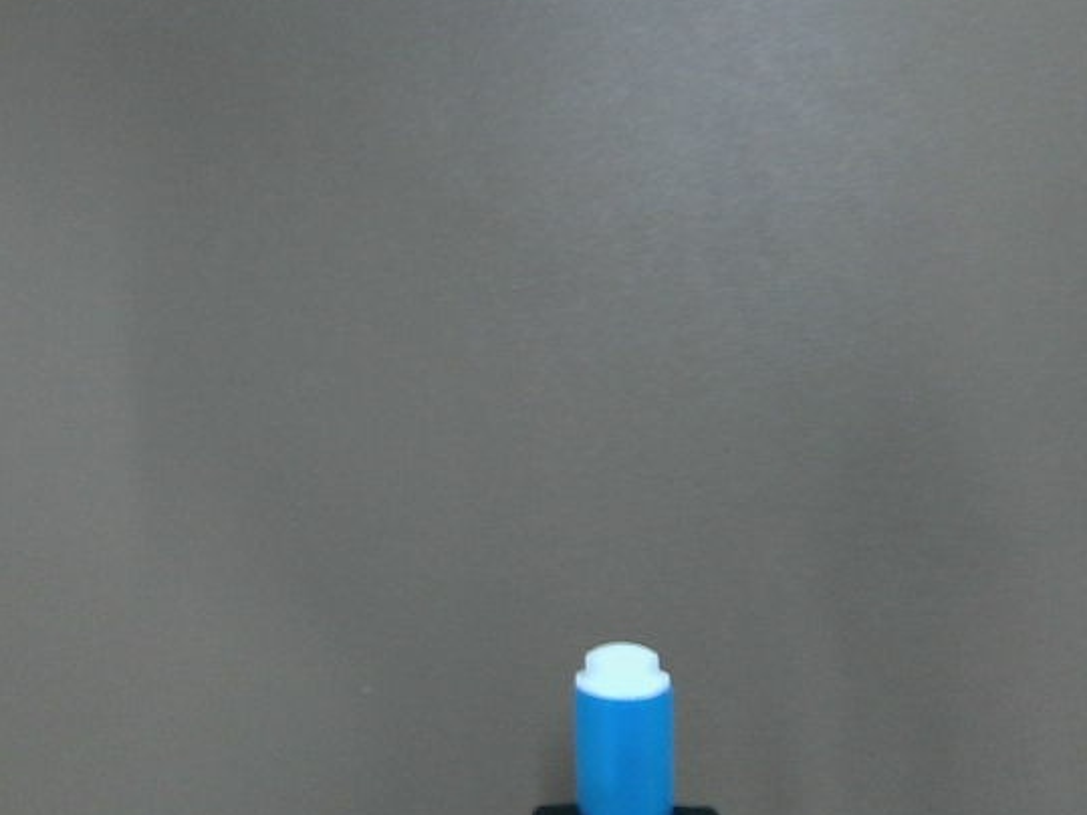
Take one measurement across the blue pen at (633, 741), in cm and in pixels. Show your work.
Real size ≈ 1.5 cm
Edge pixels: (577, 741), (672, 741)
Size in the image = 672 - 577 = 95 px
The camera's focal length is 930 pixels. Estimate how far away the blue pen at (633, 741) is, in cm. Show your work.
Distance from the camera = focal length * real size / size in the image = 930 * 1.5 / 95 = 14.7 cm
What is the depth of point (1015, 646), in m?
0.19
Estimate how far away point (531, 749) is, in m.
0.19
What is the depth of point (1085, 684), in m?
0.19
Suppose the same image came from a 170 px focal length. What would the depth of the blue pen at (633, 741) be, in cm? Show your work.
Distance from the camera = focal length * real size / size in the image = 170 * 1.5 / 95 = 2.7 cm
